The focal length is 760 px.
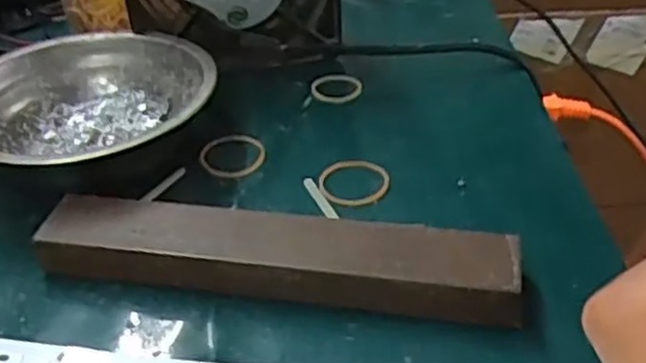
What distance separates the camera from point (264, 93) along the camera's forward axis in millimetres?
421

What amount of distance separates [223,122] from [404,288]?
167 millimetres

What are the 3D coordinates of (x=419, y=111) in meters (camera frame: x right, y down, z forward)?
(0.051, -0.037, 0.401)

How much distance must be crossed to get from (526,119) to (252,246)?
174mm

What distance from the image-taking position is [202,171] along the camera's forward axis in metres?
0.37

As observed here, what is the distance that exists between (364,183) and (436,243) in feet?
0.23

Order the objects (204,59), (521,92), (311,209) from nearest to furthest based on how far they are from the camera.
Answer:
(311,209) → (204,59) → (521,92)

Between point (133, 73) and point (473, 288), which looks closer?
point (473, 288)

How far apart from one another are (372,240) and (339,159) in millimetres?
85

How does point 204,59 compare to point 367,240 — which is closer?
point 367,240

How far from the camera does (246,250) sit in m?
0.29

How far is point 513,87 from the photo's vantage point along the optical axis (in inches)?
16.84

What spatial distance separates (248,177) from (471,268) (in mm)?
128

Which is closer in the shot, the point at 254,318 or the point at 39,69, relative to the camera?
the point at 254,318

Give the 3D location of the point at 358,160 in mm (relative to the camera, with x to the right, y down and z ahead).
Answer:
(17, -10, 370)

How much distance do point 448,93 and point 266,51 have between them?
10.5 cm

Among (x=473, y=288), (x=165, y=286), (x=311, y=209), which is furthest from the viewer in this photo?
(x=311, y=209)

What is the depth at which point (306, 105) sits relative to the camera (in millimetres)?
412

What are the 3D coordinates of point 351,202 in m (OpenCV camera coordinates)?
(0.013, 0.010, 0.343)

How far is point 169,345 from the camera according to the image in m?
0.28

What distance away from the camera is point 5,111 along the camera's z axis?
0.39 metres

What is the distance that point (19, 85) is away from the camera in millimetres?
397

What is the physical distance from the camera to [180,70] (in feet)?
1.31
